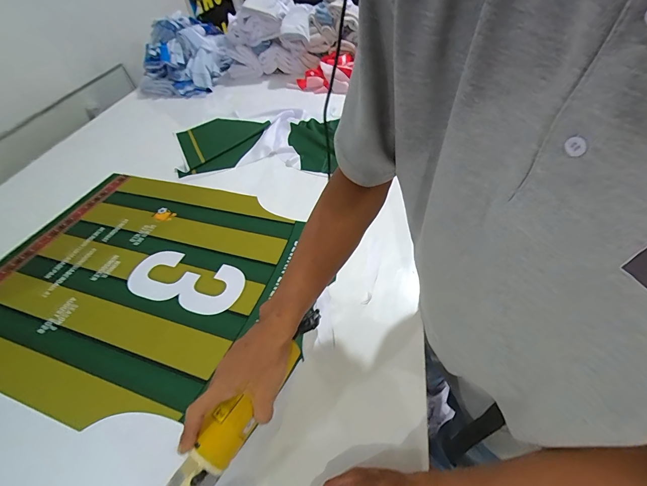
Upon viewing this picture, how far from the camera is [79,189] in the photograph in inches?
54.74

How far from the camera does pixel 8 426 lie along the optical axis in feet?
1.711

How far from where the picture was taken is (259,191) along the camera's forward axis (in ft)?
2.777

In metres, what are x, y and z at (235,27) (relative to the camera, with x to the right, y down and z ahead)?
(-0.348, -0.848, 1.283)

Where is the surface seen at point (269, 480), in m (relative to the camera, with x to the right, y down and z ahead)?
(-0.069, 0.305, 0.418)

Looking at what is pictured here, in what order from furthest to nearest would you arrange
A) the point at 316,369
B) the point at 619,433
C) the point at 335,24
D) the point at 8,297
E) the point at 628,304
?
the point at 335,24
the point at 8,297
the point at 316,369
the point at 619,433
the point at 628,304

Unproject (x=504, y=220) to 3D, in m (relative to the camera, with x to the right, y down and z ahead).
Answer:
(0.141, -0.017, 0.253)

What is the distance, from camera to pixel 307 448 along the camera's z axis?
0.439 m

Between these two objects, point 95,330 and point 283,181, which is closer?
point 95,330

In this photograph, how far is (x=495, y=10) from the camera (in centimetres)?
19.7

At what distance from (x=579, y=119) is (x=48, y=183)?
157.2cm

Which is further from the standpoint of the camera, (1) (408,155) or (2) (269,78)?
(2) (269,78)

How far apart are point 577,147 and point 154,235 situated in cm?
80.8

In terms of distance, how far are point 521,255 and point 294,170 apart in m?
0.734

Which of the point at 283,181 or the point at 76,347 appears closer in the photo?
the point at 76,347

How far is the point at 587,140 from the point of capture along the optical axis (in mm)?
175

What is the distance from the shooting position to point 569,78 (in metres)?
0.174

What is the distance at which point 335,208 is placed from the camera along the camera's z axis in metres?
0.429

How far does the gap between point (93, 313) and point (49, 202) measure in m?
0.935

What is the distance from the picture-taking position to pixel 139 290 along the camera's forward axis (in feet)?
2.135

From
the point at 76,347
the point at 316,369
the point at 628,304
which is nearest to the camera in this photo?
the point at 628,304

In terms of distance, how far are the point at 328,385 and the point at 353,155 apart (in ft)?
1.139

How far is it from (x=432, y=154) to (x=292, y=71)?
1.150 m
